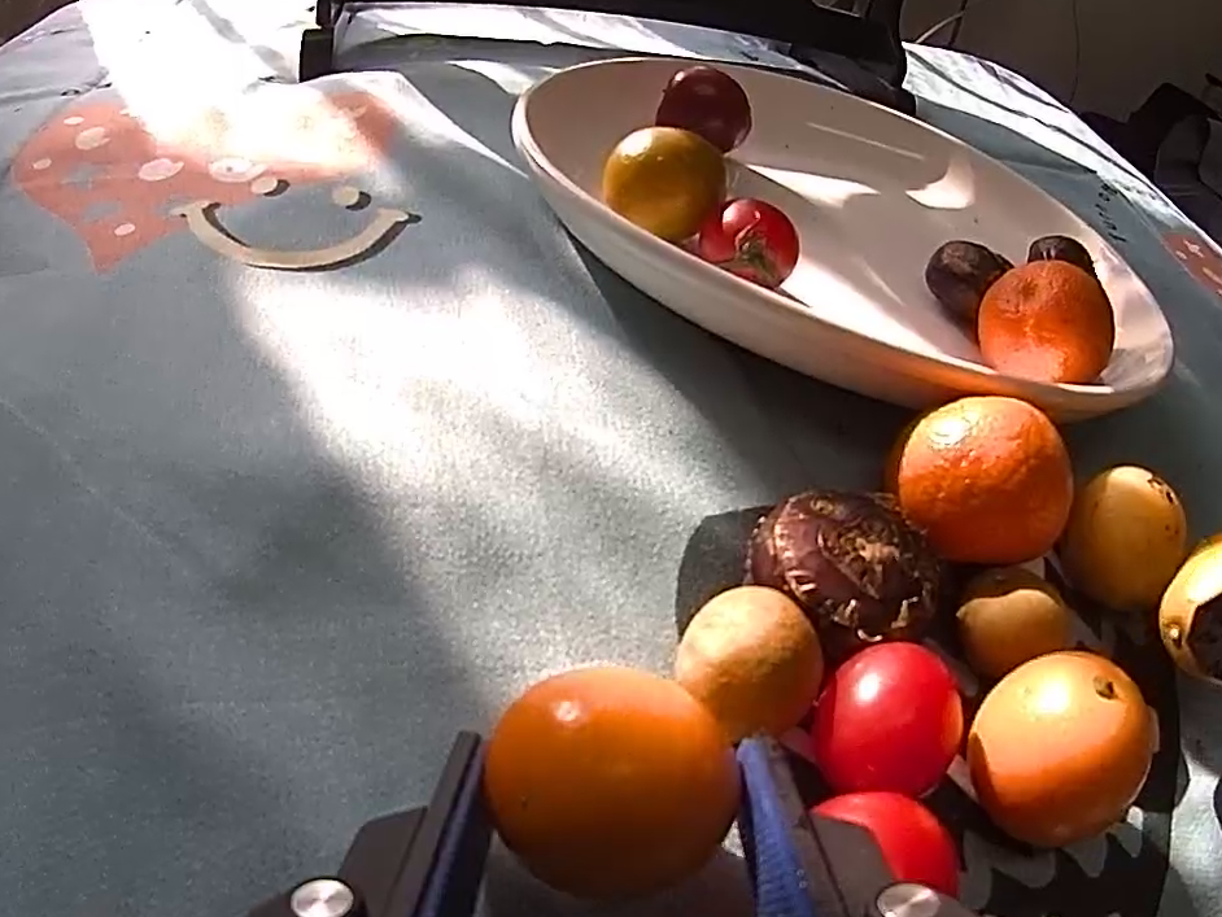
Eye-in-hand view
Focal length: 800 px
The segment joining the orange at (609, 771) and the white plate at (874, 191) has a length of 32.1 centimeters.
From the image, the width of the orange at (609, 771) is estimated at 3.5 centimeters.
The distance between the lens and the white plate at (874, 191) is 32.8 centimeters.
